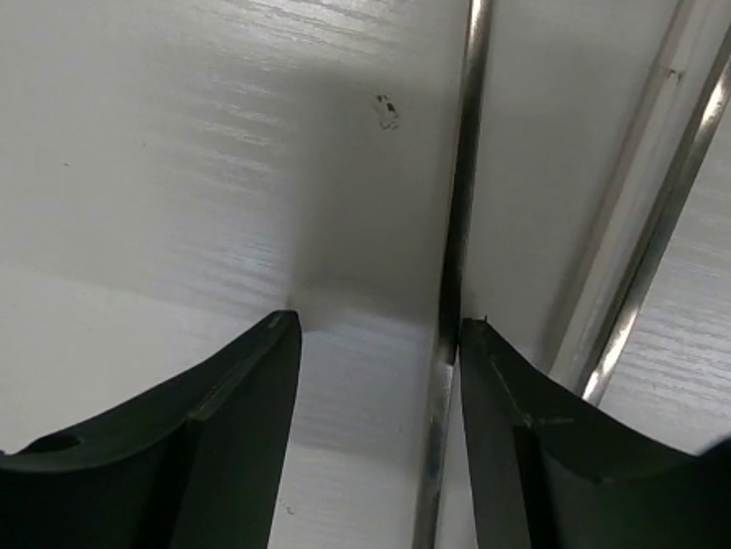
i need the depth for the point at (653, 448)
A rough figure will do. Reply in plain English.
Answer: Relative to the camera, the point at (653, 448) sits at a depth of 3 in.
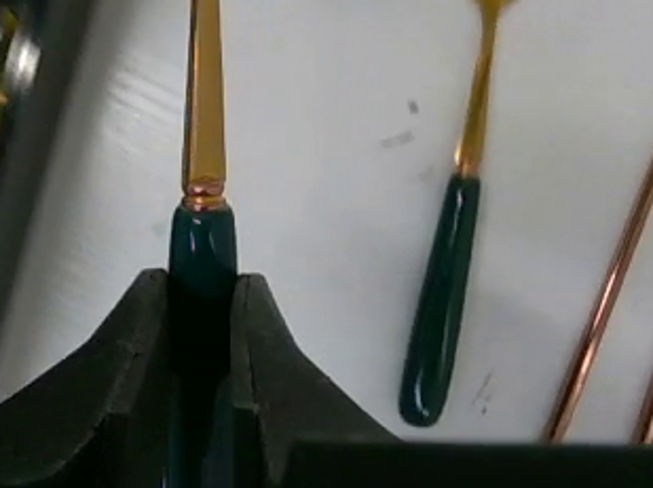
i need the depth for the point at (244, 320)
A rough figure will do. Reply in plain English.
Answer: Relative to the camera, the point at (244, 320) sits at a depth of 5 in.
